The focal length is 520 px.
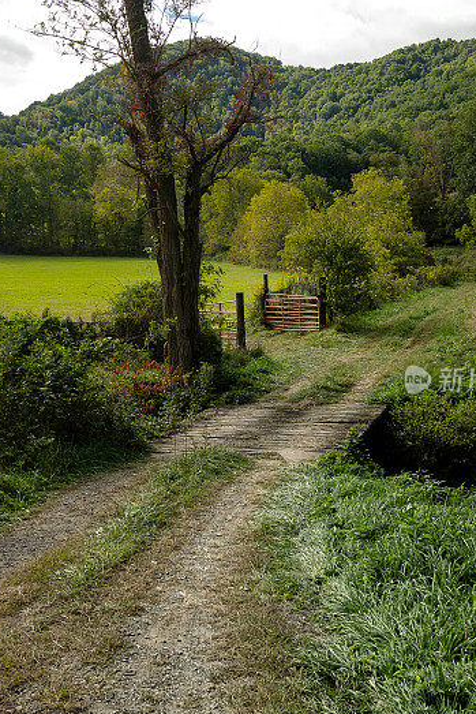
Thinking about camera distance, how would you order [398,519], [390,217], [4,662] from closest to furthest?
[4,662]
[398,519]
[390,217]

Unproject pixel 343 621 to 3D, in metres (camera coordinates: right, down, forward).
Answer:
(0.59, 1.50, 2.88)

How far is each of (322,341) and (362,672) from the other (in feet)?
45.8

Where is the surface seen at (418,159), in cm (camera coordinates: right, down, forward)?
(1885, -2057, 5500)

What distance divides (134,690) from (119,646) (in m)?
0.39

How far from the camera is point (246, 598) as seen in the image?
11.1 ft

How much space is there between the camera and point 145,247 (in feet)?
33.3

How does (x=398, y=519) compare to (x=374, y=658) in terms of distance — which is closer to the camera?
(x=374, y=658)

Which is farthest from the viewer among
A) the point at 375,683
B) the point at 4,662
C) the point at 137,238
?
the point at 137,238

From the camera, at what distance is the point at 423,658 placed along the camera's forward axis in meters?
2.38

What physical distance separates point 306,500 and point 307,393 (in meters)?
5.22

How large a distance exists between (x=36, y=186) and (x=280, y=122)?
45893 mm

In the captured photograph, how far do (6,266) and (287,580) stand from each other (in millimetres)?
37423

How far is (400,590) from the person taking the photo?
9.64 feet

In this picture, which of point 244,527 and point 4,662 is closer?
point 4,662

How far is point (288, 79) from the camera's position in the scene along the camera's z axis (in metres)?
9.56

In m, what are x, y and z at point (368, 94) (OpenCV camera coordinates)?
(19.27, -38.21, 77.80)

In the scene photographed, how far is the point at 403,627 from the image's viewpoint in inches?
102

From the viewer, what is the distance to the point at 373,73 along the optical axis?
78.7 meters

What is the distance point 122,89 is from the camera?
8651 millimetres

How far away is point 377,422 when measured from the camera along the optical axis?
7.61m

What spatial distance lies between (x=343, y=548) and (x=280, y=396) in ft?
21.1

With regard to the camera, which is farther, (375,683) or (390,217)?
(390,217)
